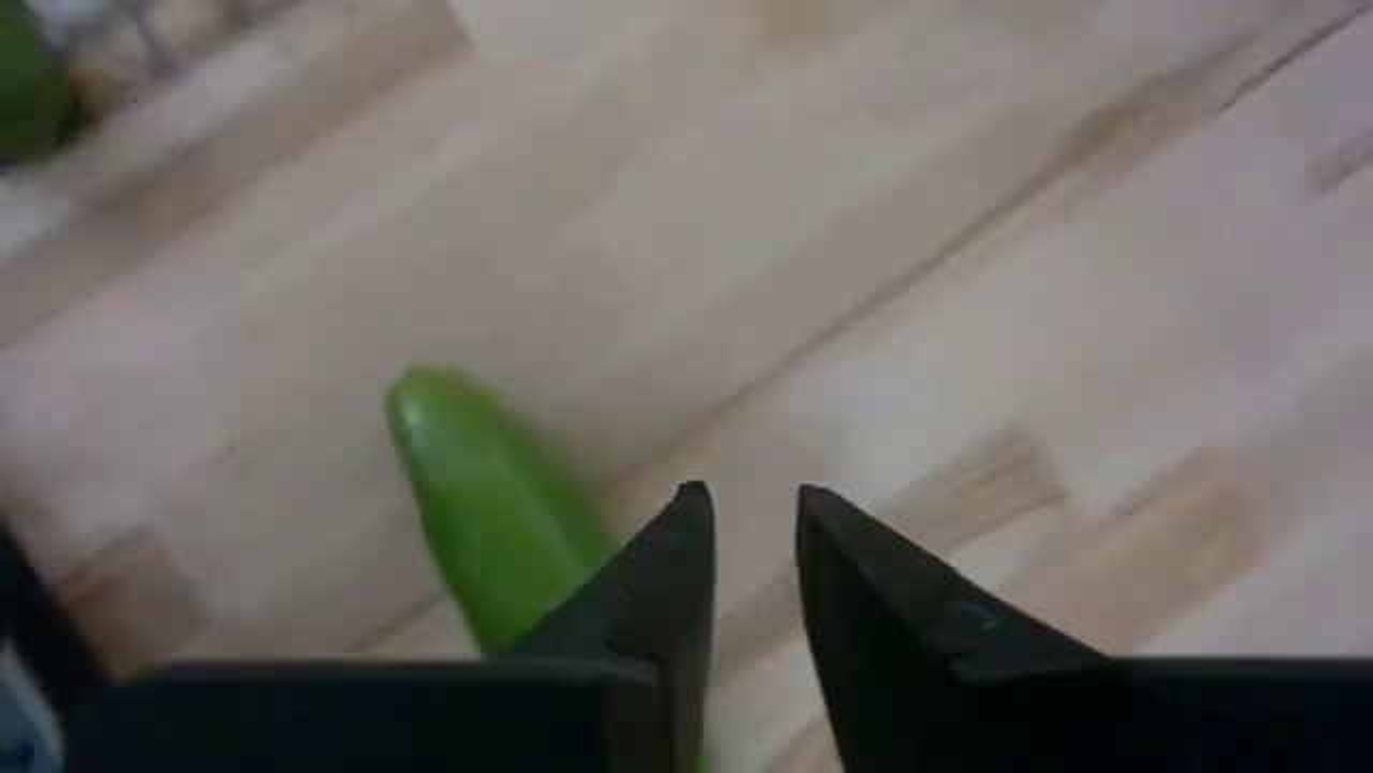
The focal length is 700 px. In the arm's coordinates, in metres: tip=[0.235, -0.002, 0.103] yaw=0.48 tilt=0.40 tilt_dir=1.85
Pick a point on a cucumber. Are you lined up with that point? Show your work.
Cucumber: pixel (518, 529)
Going straight down, the gripper lands at: (697, 469)
Error right in the image ≈ -0.051 m
Error up in the image ≈ -0.013 m
Image right, in the arm's axes = (cos(yaw), sin(yaw)) = (cos(0.48), sin(0.48)) = (0.887, 0.462)
Image up, in the arm's axes = (-sin(yaw), cos(yaw)) = (-0.462, 0.887)
Move = error right · image right + error up · image up = -0.051 · (0.887, 0.462) + (-0.013) · (-0.462, 0.887) = (-0.039, -0.035) m
New position = tip + move = (0.235, -0.002) + (-0.039, -0.035) = (0.196, -0.037) m
Length of the move = √((-0.039)² + (-0.035)²) = 0.052 m
Lined up (within 0.02 m)? 0.052 ≥ 0.02, so no
